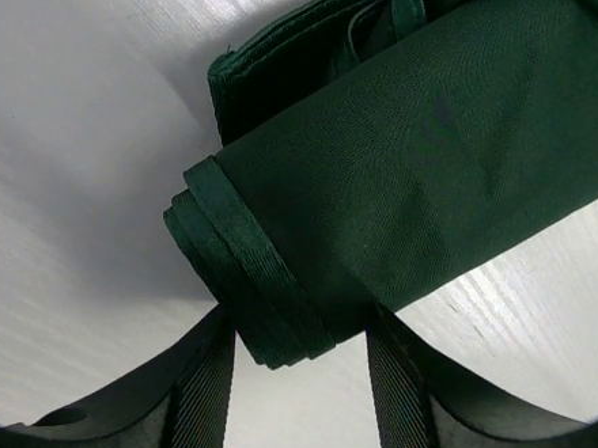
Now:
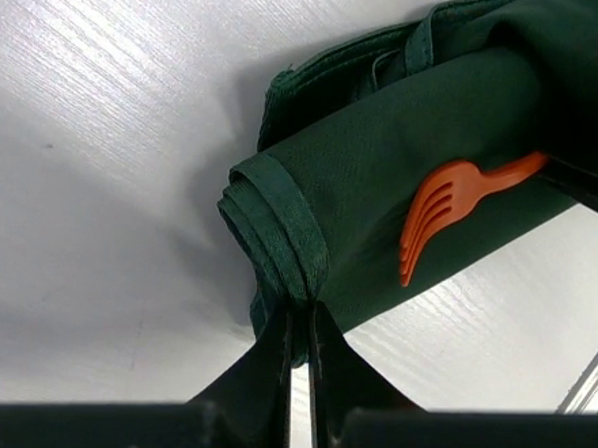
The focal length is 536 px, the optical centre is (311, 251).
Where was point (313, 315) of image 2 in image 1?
on the gripper
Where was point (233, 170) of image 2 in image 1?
moved
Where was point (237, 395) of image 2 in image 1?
on the gripper
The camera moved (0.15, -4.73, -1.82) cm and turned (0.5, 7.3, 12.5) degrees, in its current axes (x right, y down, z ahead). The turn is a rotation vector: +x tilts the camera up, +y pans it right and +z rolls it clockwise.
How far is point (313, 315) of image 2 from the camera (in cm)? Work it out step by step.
Match in image 1: it moves with the camera, so can't triangulate
Depth by eye ≈ 13.5 cm
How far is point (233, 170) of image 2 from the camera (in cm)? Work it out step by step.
Match in image 1: it moved, so can't triangulate
Depth by eye ≈ 12.3 cm
